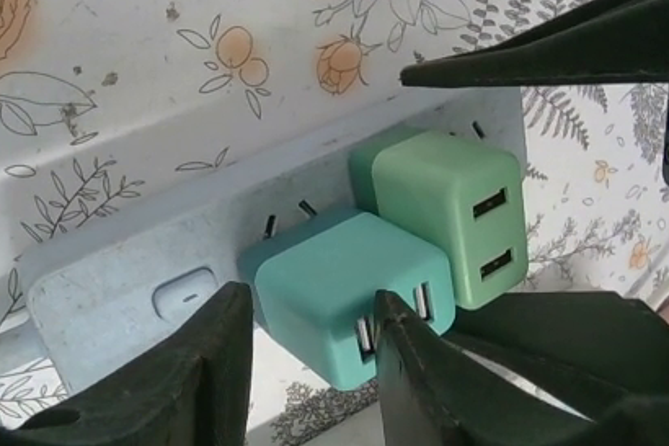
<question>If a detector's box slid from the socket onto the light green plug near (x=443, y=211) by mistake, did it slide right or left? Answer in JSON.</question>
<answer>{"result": "right"}</answer>
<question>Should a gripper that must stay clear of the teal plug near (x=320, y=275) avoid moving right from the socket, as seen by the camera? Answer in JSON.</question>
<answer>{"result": "yes"}</answer>
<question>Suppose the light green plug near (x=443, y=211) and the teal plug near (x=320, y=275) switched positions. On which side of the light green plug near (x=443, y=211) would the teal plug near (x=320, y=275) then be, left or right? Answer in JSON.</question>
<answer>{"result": "right"}</answer>
